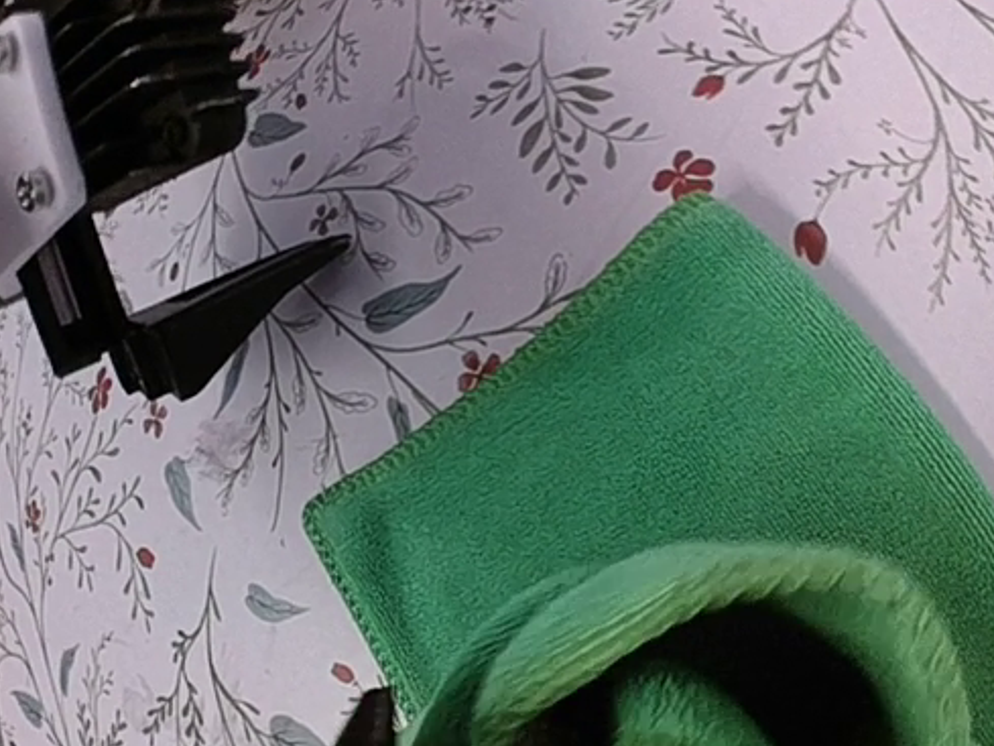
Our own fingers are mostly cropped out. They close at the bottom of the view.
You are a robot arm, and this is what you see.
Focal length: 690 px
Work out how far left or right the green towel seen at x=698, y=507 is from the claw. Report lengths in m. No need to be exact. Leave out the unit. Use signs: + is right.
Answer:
0.06
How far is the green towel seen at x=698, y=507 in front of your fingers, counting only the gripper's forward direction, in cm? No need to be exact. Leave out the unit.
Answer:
6
